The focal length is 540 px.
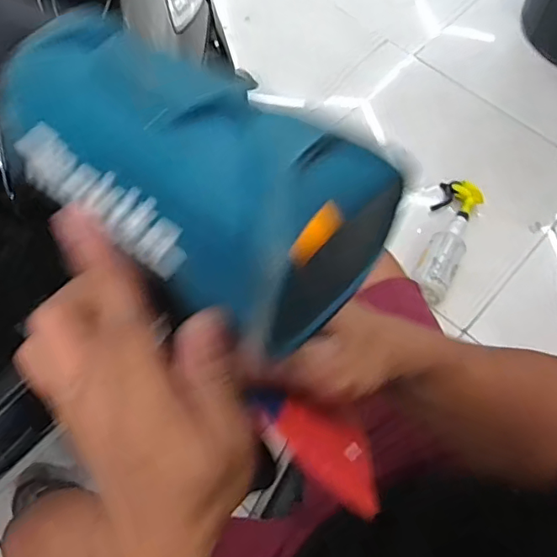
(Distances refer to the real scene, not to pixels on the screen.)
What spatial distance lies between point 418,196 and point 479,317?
332mm

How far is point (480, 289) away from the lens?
125.3 centimetres

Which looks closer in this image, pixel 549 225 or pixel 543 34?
pixel 549 225

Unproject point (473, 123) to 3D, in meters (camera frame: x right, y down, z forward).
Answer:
(0.494, -0.394, 1.371)

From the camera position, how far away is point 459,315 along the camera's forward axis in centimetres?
122.1

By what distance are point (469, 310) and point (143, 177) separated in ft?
3.819

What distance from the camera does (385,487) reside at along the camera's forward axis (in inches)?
17.41

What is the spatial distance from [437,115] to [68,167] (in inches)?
52.70

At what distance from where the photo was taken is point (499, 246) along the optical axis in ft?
4.272

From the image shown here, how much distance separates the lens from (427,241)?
1.274 m

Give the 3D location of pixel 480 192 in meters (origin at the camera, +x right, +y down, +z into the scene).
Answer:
(0.487, -0.208, 1.301)

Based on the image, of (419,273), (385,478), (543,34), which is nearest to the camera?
(385,478)

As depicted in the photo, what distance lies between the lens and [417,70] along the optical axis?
4.673ft

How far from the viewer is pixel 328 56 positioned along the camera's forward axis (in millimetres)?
1524

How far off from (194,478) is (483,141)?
4.385 feet

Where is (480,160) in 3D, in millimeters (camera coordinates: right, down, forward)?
(504, -295, 1349)

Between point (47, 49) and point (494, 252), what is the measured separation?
1.254 m

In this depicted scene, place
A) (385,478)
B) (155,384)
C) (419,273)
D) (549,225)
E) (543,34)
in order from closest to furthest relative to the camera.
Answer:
(155,384) < (385,478) < (419,273) < (549,225) < (543,34)

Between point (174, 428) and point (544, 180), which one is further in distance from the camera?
point (544, 180)

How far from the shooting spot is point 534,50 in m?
1.573

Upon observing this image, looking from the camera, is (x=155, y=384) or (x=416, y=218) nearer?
(x=155, y=384)

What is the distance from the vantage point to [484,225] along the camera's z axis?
1.326 metres

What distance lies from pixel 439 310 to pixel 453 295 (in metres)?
0.047
